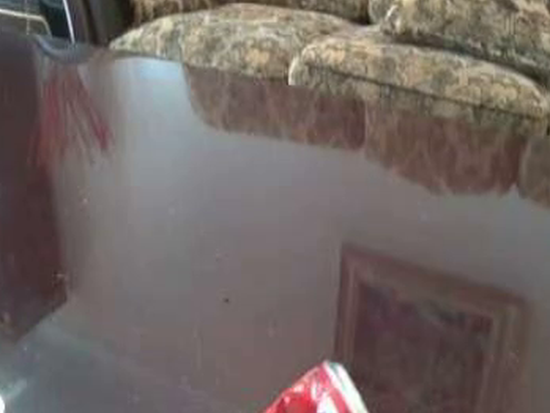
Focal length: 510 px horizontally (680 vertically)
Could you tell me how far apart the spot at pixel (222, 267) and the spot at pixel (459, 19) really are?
Around 99.7 centimetres.

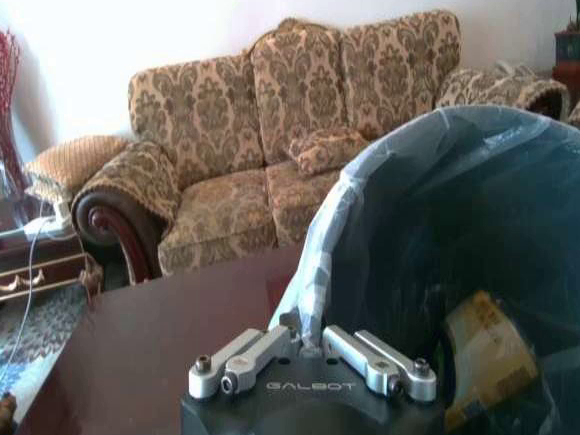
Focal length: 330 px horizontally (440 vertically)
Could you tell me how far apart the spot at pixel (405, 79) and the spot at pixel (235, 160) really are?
Around 110.2 centimetres.

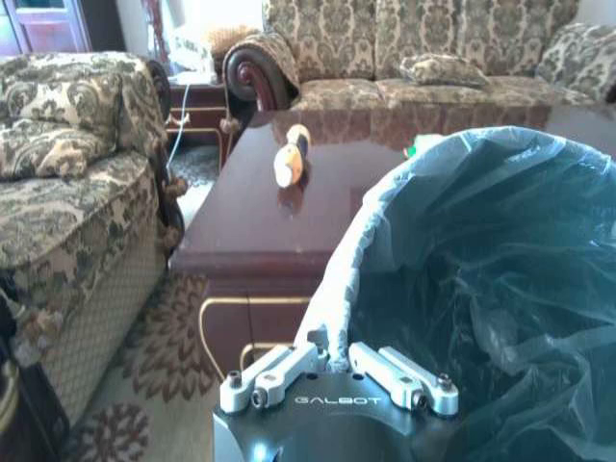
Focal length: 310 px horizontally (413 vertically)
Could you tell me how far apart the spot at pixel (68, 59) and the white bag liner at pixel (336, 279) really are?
Around 145.5 centimetres.

